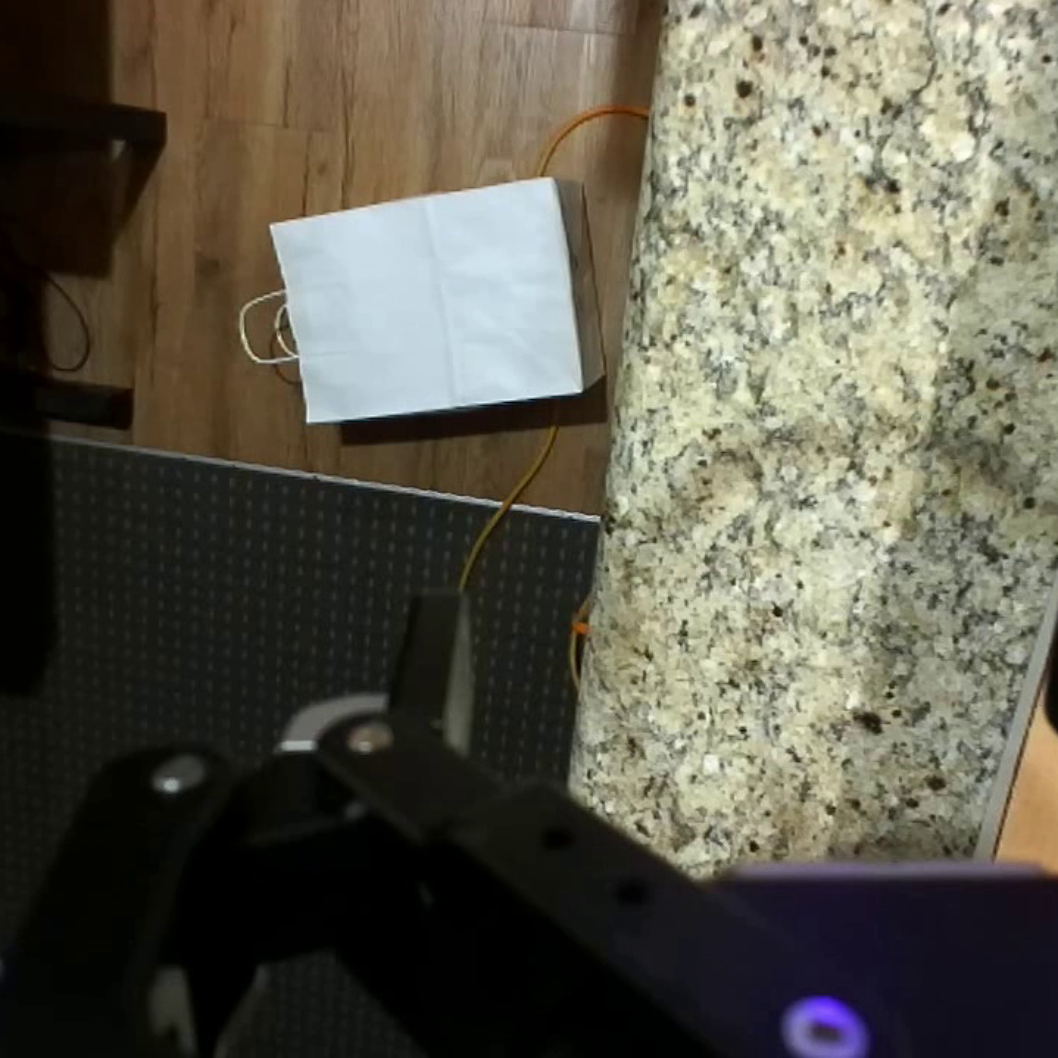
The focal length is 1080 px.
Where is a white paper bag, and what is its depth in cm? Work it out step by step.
Location: (443, 300)
Edges: (425, 198), (452, 408)
Span in pixels = √((452 - 425)² + (408 - 198)²) = 212 px
True span ≈ 22.8 cm
Depth = focal length · true span / span in pixels = 1080 · 22.8 / 212 = 116.2 cm
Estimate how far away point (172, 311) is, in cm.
135.0
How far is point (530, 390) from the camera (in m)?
1.200
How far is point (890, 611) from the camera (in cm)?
47.0
